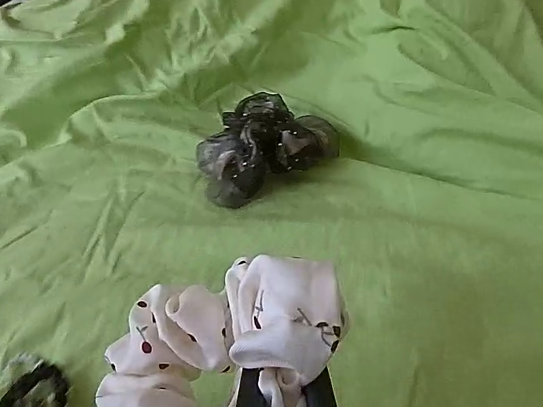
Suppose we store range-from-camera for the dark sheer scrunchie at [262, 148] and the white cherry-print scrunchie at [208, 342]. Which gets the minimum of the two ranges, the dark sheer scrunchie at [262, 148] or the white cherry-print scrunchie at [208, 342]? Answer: the white cherry-print scrunchie
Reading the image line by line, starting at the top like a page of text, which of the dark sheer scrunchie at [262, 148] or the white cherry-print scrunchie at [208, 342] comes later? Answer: the white cherry-print scrunchie
